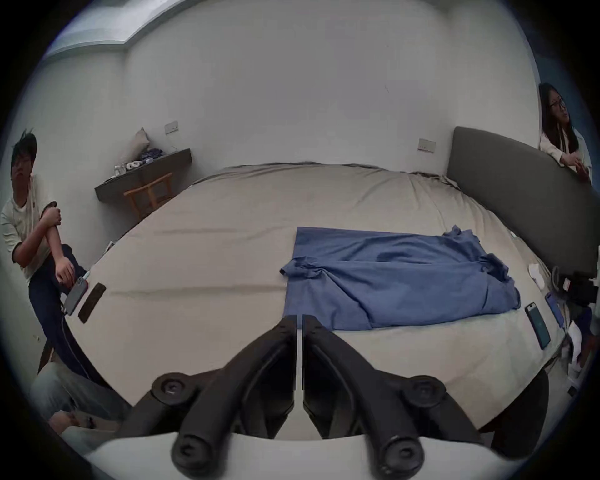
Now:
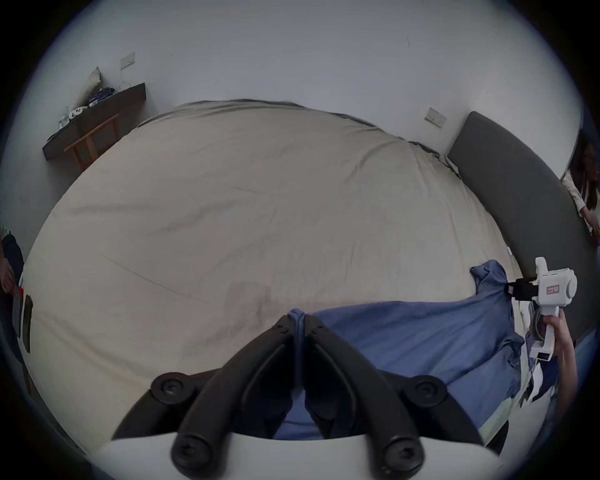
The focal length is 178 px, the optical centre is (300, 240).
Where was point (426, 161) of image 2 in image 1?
[423, 184]
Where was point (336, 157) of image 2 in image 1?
[347, 196]
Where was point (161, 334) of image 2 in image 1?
[250, 282]
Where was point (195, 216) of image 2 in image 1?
[265, 232]
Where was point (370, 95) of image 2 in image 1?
[369, 143]
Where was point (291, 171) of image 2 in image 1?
[317, 208]
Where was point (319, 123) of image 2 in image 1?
[333, 174]
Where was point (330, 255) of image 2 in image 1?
[345, 244]
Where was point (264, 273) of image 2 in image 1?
[309, 253]
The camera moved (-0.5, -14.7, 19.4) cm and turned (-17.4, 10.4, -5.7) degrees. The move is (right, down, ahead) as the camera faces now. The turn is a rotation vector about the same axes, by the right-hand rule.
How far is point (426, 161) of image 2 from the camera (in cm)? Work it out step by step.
In image 1: (423, 184)
Lens distortion: too large to triangulate
Estimated depth: about 74.8 cm
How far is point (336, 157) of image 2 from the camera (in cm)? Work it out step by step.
In image 1: (347, 196)
Lens distortion: too large to triangulate
Estimated depth: about 47.9 cm
